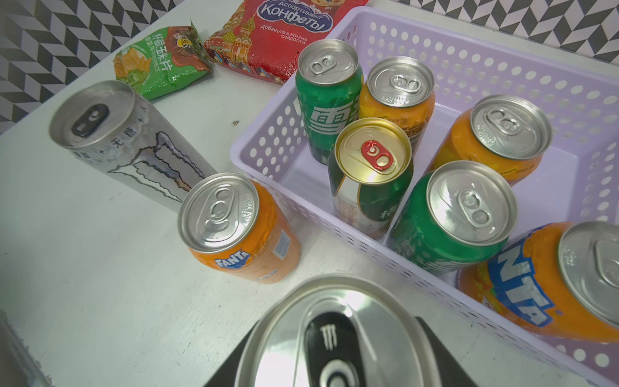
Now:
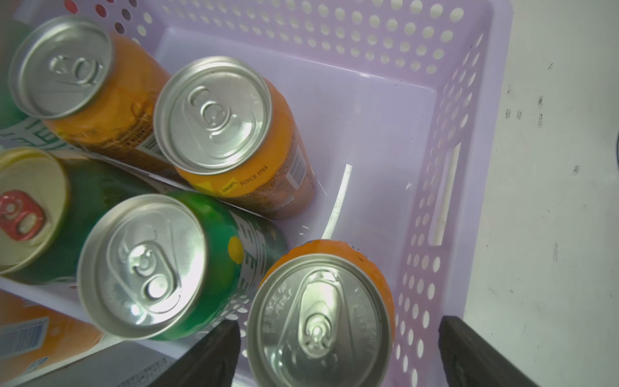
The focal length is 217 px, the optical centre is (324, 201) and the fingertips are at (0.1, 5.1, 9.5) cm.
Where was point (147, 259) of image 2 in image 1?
[474, 198]
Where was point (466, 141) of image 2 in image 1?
out of view
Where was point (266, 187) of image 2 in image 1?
[519, 181]
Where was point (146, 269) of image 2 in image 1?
[473, 204]
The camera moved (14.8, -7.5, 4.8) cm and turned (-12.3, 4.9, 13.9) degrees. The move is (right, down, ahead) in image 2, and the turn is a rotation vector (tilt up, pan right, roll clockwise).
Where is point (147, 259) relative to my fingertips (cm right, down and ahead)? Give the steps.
Match in image 1: (474, 198)
Lens distortion: small
Without the rotation = (474, 198) rotated by (12.3, -4.9, -13.9) degrees = (443, 118)
Parallax in x = 443 - 147 = 296 px
Pixels from centre = 443 - 324 = 119 px
Depth = (focal length × move right - pixels from centre × move ahead) / parallax = (217 × 14.8 - 119 × 4.8) / 296 = (3211.6 - 571.2) / 296 = 2640.4 / 296 = 8.9 cm
Right of the camera ≈ -7.3 cm
Down from the camera ≈ 2.2 cm
From the fingertips = (right, down, depth) - fingertips = (-7.3, 2.2, 8.9) - (0.1, 5.1, 9.5) = (-7.4, -2.9, -0.6) cm
Between the fingers? no
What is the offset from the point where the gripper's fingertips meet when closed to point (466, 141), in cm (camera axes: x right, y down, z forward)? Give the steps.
Match in image 1: out of view, so can't triangulate
Depth by eye ≈ 13.8 cm
Right of the camera ≈ 9.1 cm
Down from the camera ≈ -3.6 cm
From the fingertips = (right, down, depth) - fingertips = (9.1, -3.6, 13.8) - (0.1, 5.1, 9.5) = (9.0, -8.7, 4.3) cm
Between the fingers? no
